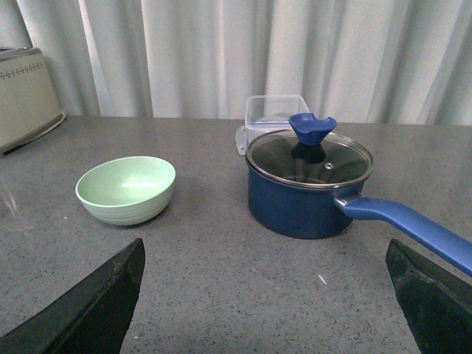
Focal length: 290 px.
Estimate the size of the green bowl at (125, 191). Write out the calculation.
Real size ≈ 12.6 cm
Edge pixels: (75, 190), (172, 190)
Size in the image = 172 - 75 = 97 px
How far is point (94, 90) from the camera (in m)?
0.76
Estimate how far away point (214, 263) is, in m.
0.35
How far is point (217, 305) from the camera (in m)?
0.30
